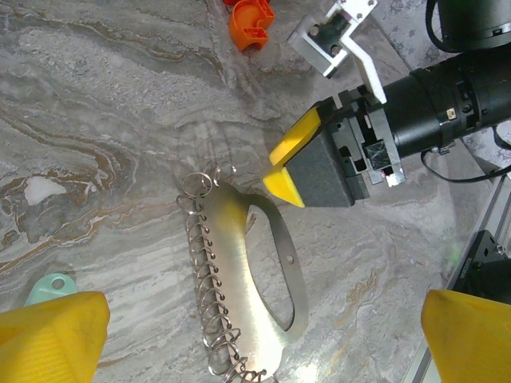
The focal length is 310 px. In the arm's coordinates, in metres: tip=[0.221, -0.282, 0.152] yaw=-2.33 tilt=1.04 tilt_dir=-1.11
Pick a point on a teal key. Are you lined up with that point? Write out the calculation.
Teal key: pixel (50, 286)
Going straight down, the gripper lands at: (157, 337)
Offset right in the picture ≈ -0.064 m
Offset up in the picture ≈ 0.024 m
Picture right, in the arm's axes = (cos(yaw), sin(yaw)) = (cos(-2.33), sin(-2.33)) = (-0.688, -0.725)
Picture up, in the arm's axes = (-sin(yaw), cos(yaw)) = (0.725, -0.688)
Move = offset right × picture right + offset up × picture up = -0.064 × (-0.688, -0.725) + 0.024 × (0.725, -0.688) = (0.061, 0.030) m
New position = tip + move = (0.221, -0.282) + (0.061, 0.030) = (0.282, -0.252) m
Length of the move = √(0.061² + 0.030²) = 0.068 m
Lined up (within 0.02 m)? 0.068 ≥ 0.02, so no
